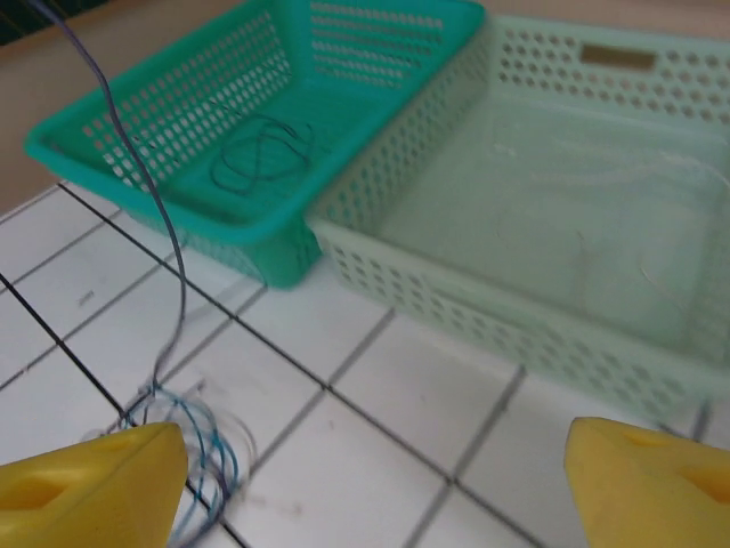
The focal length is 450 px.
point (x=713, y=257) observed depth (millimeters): 312
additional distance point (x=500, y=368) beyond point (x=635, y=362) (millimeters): 79
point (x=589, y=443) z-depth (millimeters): 85
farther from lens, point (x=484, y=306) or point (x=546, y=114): point (x=546, y=114)
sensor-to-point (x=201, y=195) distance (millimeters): 447
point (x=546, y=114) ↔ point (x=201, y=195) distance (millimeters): 366
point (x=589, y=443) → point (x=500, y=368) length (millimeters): 225
